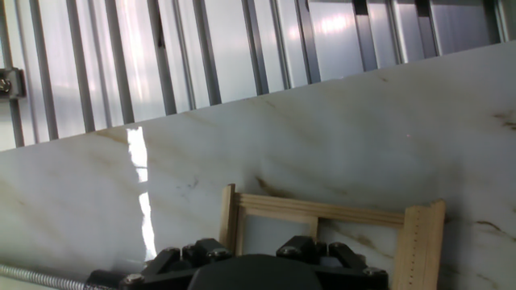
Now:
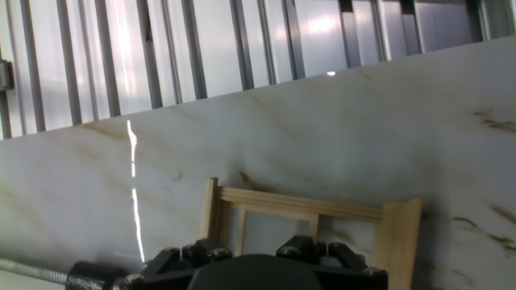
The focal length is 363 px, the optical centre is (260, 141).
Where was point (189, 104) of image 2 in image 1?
[203, 110]
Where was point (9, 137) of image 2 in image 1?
[21, 145]
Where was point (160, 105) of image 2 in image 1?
[173, 112]
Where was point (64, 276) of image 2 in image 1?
[81, 286]
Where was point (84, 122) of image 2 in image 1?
[97, 129]
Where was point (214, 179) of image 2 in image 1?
[232, 185]
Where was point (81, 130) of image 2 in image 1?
[94, 138]
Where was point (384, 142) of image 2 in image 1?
[404, 145]
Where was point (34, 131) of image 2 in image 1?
[46, 139]
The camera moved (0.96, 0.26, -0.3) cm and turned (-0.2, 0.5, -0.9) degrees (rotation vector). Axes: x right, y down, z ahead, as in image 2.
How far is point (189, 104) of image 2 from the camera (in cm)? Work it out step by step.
In image 1: (203, 110)
Lens distortion: small
With the camera's turn undone = (203, 110) rotated by (0.2, -0.5, 0.9) degrees = (200, 108)
Shift in x = 200 − 189 = 11 px
Pixels from centre = 200 − 260 = -60 px
Depth = (focal length × move right − pixels from centre × move ahead) / shift = (363 × 0.96 − (-60) × (-0.3)) / 11 = (348.48 − 18) / 11 = 330.48 / 11 = 30.0 cm
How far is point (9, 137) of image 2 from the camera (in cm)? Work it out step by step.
In image 1: (21, 145)
Lens distortion: small
With the camera's turn undone = (21, 145) rotated by (0.2, -0.5, 0.9) degrees = (16, 140)
Shift in x = 16 − 9 = 7 px, too small to triangulate
Estimated depth ≈ 34.3 cm
